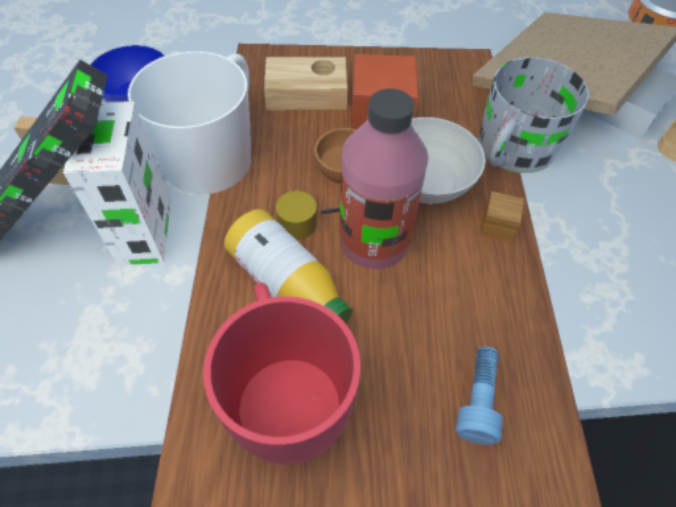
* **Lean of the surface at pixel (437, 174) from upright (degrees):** 90
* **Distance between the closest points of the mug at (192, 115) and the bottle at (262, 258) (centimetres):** 6.6
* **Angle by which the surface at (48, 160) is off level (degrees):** 90
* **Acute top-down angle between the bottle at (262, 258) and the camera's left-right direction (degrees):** 48
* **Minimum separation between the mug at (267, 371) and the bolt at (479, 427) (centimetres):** 7.6
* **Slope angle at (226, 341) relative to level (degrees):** 88
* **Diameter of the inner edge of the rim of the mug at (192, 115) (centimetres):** 9.6
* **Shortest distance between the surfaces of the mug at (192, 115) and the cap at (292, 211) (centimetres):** 5.7
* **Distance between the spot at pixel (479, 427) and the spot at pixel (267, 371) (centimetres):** 15.7
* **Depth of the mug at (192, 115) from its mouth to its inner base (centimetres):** 8.7
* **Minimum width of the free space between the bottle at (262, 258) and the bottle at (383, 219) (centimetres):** 3.3
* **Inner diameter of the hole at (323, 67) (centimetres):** 2.6
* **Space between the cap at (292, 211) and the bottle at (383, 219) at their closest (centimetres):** 2.2
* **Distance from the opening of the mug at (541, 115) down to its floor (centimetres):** 7.1
